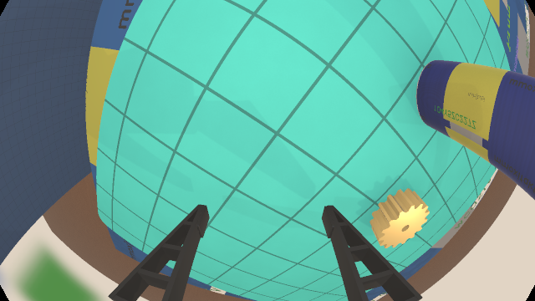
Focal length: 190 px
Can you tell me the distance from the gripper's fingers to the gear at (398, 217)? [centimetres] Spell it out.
Eleven centimetres.
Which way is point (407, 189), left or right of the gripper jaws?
Right.
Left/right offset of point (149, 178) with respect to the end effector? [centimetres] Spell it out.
Left by ten centimetres.
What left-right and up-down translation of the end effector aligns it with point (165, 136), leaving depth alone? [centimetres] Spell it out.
Left by seven centimetres, up by five centimetres.
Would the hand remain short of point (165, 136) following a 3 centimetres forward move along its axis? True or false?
False.
